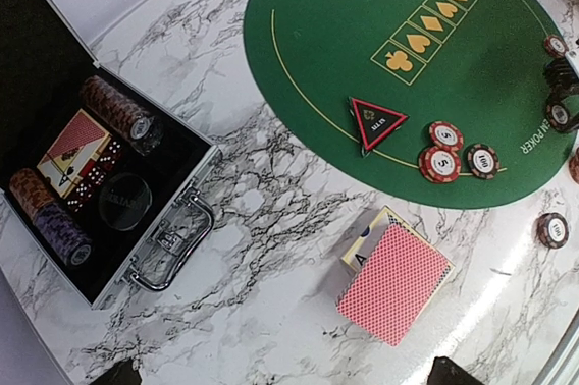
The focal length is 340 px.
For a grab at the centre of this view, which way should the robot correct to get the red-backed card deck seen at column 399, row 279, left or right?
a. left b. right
b

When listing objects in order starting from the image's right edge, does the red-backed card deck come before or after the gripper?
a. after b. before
b

